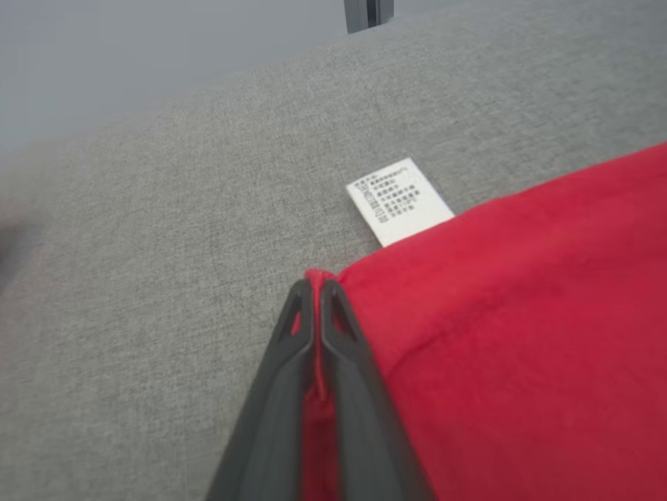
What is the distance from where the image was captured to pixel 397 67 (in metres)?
0.185

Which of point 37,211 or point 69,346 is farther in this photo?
point 37,211

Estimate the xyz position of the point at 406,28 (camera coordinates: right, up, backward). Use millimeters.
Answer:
(47, 142, -222)

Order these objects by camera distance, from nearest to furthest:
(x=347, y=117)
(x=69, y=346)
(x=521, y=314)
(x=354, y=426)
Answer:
1. (x=354, y=426)
2. (x=521, y=314)
3. (x=69, y=346)
4. (x=347, y=117)

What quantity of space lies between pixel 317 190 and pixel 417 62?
103 mm

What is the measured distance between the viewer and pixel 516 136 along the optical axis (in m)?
0.134

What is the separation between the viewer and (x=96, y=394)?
0.334 feet

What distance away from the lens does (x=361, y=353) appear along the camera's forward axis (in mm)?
75

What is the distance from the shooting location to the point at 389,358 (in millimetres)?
86

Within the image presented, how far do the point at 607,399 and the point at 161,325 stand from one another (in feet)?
0.411

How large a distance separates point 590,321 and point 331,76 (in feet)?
0.559

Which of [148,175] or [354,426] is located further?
[148,175]

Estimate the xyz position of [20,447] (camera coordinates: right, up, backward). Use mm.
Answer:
(-98, -61, -96)

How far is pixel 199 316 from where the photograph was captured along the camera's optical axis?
0.111m

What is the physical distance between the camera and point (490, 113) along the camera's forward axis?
5.70 inches

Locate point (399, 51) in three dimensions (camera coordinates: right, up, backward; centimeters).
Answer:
(3.7, 11.3, -19.8)

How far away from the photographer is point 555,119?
13.6cm

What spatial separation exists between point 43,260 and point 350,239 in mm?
136

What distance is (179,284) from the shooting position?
12.1 cm

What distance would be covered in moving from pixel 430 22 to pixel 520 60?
8.3 cm

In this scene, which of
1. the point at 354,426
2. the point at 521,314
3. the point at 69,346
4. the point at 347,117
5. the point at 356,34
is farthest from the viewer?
the point at 356,34

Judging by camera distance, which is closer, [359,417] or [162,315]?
[359,417]

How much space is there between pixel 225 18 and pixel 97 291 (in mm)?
441
